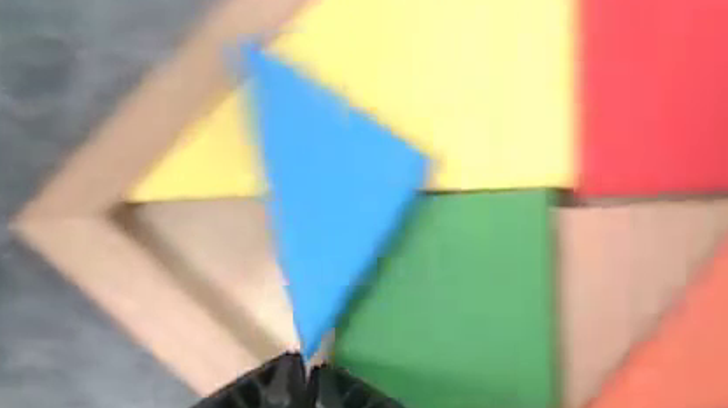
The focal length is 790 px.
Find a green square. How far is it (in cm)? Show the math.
Pixel: (465, 300)
Edges: (345, 309), (555, 303)
Size in pixels = √((555 - 345)² + (309 - 303)²) = 210 px
Real size ≈ 3.4 cm
Distance = focal length · real size / size in pixels = 790 · 3.4 / 210 = 12.8 cm
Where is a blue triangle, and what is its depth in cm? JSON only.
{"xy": [332, 177], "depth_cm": 12.4}
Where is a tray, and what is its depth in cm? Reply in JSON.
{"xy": [69, 226], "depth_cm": 12.3}
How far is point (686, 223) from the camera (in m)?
0.13
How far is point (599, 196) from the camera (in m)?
0.13
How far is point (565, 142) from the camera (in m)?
0.13
